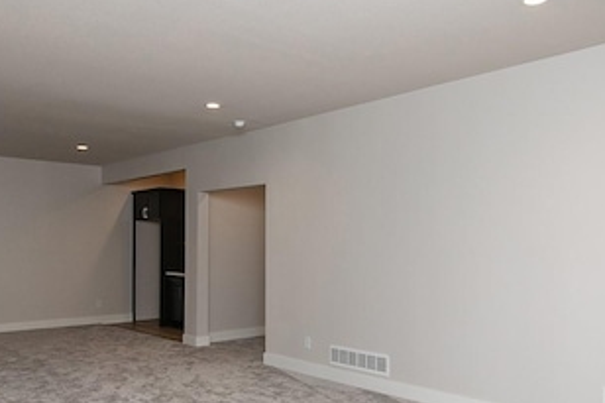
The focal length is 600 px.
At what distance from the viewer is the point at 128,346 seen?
7679 millimetres

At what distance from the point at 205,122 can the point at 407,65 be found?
2716 millimetres

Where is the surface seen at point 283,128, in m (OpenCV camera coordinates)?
(-0.19, -0.75, 6.56)

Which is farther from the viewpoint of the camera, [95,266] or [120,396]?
[95,266]

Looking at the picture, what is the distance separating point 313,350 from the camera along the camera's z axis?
19.8ft

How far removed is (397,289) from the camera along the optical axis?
522cm

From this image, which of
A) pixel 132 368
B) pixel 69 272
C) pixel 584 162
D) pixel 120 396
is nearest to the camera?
pixel 584 162

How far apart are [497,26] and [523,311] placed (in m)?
1.98

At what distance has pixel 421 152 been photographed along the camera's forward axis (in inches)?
201

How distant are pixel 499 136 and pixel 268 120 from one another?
2621mm

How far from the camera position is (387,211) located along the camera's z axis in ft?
17.6

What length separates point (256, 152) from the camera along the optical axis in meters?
6.93

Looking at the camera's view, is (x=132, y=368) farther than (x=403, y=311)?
Yes

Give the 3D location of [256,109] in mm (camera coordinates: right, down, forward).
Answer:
(-431, -852, 5859)

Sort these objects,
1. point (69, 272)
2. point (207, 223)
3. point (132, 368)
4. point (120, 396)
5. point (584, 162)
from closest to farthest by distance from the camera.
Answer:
point (584, 162), point (120, 396), point (132, 368), point (207, 223), point (69, 272)

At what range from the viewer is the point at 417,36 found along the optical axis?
3.87 m

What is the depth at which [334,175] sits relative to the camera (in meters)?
5.91

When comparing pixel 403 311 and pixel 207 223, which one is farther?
pixel 207 223

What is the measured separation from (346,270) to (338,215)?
54cm

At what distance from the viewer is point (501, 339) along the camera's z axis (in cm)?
440

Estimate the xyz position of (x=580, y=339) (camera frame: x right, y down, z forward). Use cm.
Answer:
(189, 94, 395)

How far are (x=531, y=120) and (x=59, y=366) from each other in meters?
5.24

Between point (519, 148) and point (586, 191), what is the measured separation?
1.97ft
